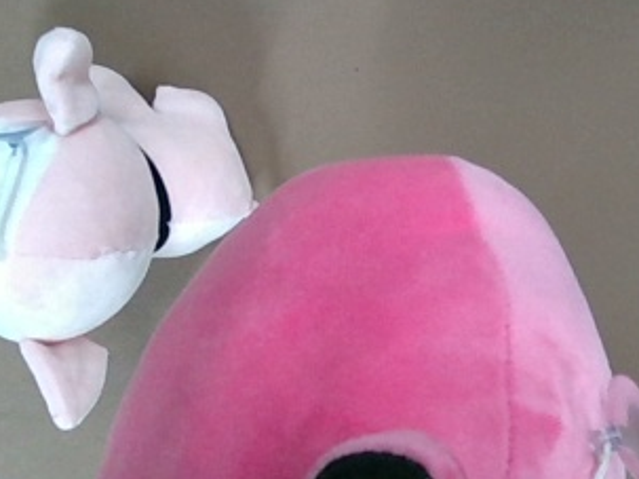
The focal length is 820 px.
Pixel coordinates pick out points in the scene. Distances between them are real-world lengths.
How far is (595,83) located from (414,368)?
37.2 cm

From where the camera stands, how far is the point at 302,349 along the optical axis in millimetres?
178

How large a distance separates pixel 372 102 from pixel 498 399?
13.67 inches

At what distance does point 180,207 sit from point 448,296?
27.1cm

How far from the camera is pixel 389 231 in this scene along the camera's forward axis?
0.617ft

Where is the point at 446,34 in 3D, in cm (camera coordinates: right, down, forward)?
(7.5, -11.9, 47.6)

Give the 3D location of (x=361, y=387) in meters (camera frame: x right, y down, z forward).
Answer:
(0.009, 0.031, 0.169)

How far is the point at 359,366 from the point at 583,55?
1.212ft

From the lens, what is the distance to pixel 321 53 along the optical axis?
47.9cm

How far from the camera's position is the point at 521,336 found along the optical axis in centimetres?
16.8

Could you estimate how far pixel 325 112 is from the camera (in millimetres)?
491

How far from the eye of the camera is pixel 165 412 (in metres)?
0.188

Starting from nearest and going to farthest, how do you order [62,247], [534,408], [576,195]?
[534,408], [62,247], [576,195]

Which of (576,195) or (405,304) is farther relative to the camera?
(576,195)

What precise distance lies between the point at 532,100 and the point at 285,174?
0.513 feet

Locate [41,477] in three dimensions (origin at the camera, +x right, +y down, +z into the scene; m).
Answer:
(-0.186, 0.162, 0.573)

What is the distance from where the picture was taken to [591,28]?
0.474m

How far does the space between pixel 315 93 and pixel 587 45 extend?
0.165m

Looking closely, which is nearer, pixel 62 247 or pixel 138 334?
pixel 62 247

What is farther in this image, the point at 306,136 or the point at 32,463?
the point at 32,463

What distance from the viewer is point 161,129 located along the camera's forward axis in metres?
0.438

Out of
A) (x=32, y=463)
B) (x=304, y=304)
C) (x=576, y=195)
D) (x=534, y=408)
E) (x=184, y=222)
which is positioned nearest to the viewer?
(x=534, y=408)

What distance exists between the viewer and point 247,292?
7.54 inches
